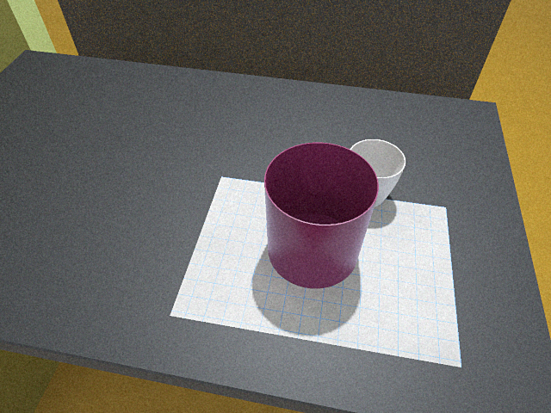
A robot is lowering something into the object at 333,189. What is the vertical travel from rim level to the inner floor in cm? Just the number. 11.6
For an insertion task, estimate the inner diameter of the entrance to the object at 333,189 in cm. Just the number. 11.0
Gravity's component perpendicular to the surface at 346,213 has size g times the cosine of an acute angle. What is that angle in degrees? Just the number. 89
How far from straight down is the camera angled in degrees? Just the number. 40
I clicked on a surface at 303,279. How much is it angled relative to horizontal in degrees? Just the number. 89
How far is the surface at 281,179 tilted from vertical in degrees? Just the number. 1
